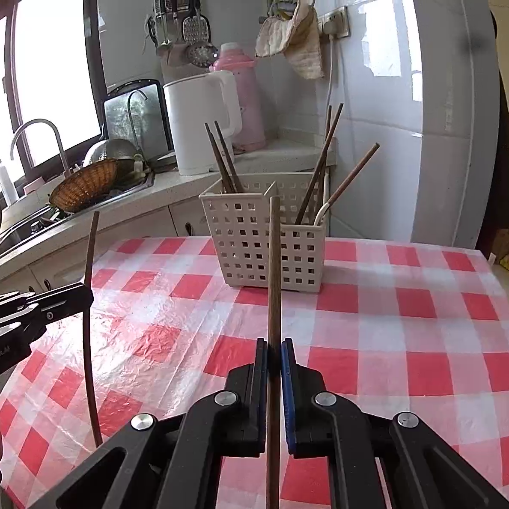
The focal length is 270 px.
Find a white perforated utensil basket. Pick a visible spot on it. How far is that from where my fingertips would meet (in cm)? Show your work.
Where the fingertips would meet: at (272, 356), depth ≈ 12.9 cm
White perforated utensil basket: at (236, 217), depth ≈ 30.9 cm
Forward = object depth - fingertip depth = 30.9 - 12.9 = 18.0 cm
Right of the fingertips ≈ -4.1 cm
Down from the fingertips ≈ -11.6 cm
Distance = √(forward² + right² + down²) = √(18.0² + (-4.1)² + (-11.6)²) = 21.8 cm
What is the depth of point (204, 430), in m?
0.064
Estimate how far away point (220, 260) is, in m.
0.365
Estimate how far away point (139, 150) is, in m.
0.800
